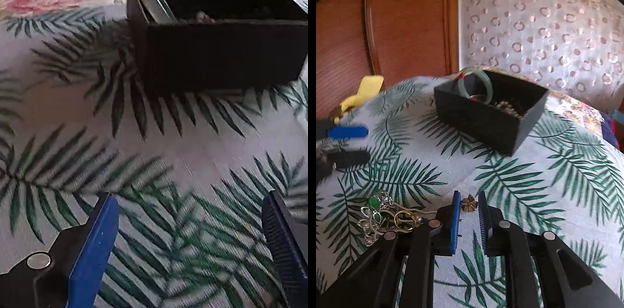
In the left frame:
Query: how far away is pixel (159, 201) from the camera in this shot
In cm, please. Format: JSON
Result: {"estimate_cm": 16.9}
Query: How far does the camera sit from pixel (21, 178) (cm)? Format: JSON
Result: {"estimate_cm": 17.4}
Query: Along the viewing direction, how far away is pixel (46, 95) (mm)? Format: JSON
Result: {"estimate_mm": 221}
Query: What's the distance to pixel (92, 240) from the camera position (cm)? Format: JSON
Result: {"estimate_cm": 9.4}
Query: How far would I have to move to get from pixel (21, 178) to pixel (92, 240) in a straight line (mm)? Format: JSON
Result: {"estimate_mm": 99}
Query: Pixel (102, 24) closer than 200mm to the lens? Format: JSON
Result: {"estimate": false}
